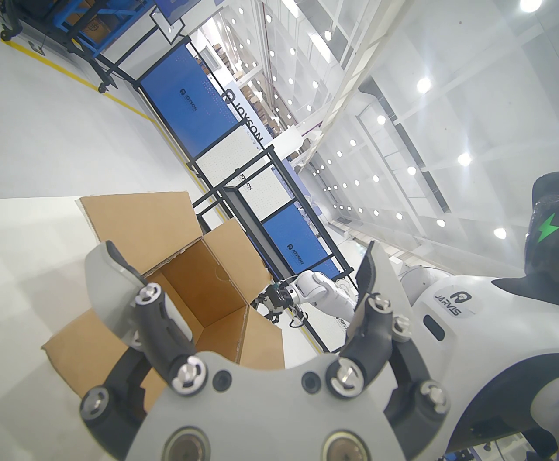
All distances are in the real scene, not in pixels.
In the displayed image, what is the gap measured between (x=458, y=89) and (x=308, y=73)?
347.7 cm

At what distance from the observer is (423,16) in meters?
2.802

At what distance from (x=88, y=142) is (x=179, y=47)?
96.25 inches

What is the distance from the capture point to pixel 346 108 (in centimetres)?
556.5

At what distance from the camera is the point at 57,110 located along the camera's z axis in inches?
54.95

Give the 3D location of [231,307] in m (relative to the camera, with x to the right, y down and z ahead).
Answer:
(-0.100, 0.205, 0.581)

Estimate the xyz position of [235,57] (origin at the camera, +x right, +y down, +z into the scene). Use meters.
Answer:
(-0.834, -4.595, 5.248)

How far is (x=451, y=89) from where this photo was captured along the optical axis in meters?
3.239

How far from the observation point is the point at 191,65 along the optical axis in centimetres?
292.7

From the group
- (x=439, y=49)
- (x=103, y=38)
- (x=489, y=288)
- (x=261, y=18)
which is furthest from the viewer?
(x=261, y=18)

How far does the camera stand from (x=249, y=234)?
1.136m

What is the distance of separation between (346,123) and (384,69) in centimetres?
189.8

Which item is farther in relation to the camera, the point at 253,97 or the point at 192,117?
the point at 253,97

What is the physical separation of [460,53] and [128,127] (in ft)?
15.487

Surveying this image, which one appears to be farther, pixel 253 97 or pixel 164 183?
pixel 253 97

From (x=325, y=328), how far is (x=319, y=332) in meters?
0.124

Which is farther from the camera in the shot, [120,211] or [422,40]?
[422,40]

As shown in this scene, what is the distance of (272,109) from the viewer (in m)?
6.030

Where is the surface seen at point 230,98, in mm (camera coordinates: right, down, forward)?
(-532, -1963, 2967)

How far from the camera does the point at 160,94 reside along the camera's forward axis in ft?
9.941

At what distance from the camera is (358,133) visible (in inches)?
226.58

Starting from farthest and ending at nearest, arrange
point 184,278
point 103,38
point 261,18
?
point 261,18 → point 103,38 → point 184,278

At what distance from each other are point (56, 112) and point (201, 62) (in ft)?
7.899
